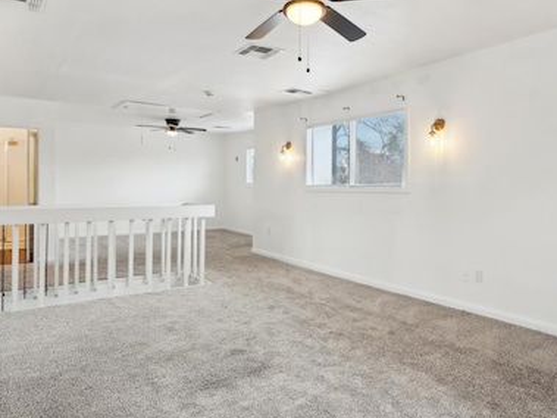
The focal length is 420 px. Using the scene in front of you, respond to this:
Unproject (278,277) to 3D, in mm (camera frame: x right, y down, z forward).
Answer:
(14, 882, 5717)

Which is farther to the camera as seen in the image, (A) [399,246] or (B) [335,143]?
(B) [335,143]

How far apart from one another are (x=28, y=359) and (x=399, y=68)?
4302 mm

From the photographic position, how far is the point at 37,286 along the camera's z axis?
4897mm

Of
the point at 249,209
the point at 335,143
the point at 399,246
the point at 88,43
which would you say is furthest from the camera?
the point at 249,209

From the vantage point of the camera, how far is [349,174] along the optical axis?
5.74m

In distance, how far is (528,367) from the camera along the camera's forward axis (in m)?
2.97

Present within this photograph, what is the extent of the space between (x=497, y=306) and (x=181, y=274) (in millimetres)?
3630

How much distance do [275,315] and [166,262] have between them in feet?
5.93

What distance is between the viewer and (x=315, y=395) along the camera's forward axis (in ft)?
8.54

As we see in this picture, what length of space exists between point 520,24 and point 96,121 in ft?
27.1

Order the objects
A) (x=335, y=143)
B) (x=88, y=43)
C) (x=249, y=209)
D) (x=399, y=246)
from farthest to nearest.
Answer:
1. (x=249, y=209)
2. (x=335, y=143)
3. (x=399, y=246)
4. (x=88, y=43)

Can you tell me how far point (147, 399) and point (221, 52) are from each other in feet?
10.3

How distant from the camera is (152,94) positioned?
631 centimetres

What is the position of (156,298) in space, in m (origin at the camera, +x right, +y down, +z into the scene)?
(-1.29, 0.93, 4.70)

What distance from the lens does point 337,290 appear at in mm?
5051

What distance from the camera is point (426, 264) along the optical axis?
4.62m

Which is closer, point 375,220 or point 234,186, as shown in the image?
point 375,220

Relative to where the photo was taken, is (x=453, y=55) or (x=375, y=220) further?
(x=375, y=220)

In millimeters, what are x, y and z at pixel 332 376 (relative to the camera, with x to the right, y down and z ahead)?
(361, 1069, 2843)

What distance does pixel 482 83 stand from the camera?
13.0ft

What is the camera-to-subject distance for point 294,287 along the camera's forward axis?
5.17 m

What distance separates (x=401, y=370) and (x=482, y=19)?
2.71 metres
